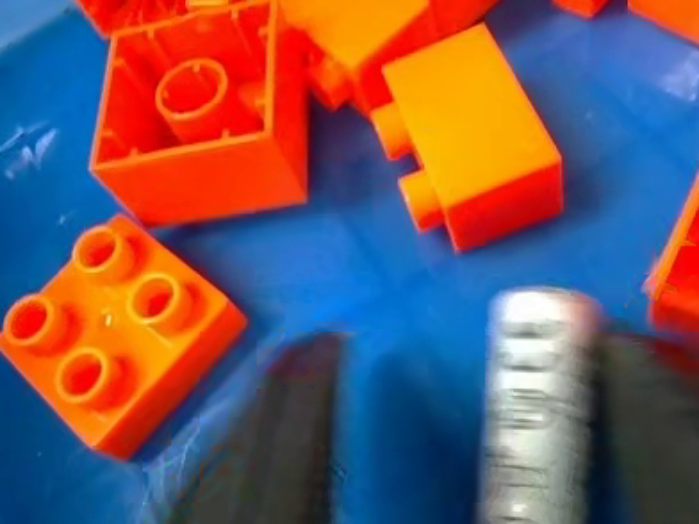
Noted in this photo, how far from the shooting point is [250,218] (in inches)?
5.13

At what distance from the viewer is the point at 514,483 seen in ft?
0.291

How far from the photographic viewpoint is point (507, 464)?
3.55 inches

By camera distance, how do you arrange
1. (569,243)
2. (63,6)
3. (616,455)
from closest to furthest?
(616,455) → (569,243) → (63,6)

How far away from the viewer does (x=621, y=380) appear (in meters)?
0.090

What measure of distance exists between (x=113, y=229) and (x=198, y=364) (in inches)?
1.07

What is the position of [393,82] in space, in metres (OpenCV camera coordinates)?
(0.008, -0.030, 0.119)

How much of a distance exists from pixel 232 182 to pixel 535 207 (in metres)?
0.050

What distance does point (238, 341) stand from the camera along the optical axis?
11.9 centimetres

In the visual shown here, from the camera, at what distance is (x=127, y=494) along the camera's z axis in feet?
0.363

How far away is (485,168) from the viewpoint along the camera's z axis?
0.107m

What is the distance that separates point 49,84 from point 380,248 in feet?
0.301

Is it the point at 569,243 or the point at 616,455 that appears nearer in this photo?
the point at 616,455

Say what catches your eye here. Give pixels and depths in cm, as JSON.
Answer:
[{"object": "battery", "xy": [530, 473], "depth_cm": 8.9}]

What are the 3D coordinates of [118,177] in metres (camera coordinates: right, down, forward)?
(-0.037, -0.014, 0.116)

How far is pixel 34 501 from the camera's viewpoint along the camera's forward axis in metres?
0.113

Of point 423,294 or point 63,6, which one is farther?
point 63,6

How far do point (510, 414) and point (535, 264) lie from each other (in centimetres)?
2.9
